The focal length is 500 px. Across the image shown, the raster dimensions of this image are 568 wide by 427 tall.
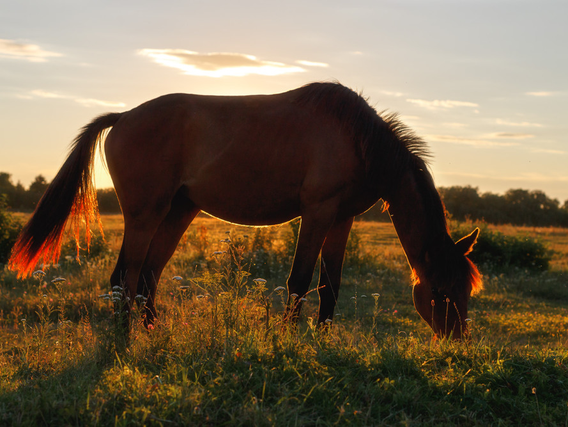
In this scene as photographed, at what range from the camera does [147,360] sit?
379 cm

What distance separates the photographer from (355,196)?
5.15 m

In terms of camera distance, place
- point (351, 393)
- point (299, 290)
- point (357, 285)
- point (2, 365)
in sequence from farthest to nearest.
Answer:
point (357, 285)
point (299, 290)
point (2, 365)
point (351, 393)

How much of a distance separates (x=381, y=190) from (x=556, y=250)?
20.4 m

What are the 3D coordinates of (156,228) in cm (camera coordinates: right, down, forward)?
(-135, 16, 530)

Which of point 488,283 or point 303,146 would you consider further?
point 488,283

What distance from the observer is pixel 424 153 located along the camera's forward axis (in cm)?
529

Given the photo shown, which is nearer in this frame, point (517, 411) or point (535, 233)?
point (517, 411)

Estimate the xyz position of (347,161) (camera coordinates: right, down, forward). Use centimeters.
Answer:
(64, -52, 496)

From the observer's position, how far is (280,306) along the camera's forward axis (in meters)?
8.82

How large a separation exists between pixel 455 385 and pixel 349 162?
7.66 ft

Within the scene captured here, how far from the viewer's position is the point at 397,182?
514cm

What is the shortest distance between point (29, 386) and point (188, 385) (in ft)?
3.81

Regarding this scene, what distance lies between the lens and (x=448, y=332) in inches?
193

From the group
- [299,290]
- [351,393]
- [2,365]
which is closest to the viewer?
[351,393]

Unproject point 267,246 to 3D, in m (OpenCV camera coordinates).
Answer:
(-0.44, 0.88, 13.25)

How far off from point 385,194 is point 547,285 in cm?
967

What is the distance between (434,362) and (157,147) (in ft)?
11.1

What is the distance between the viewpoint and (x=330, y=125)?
5.06 m

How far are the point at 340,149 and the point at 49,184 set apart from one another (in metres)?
3.15

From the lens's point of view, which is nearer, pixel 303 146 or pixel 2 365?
pixel 2 365

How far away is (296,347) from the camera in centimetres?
374

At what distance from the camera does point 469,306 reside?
10.3m
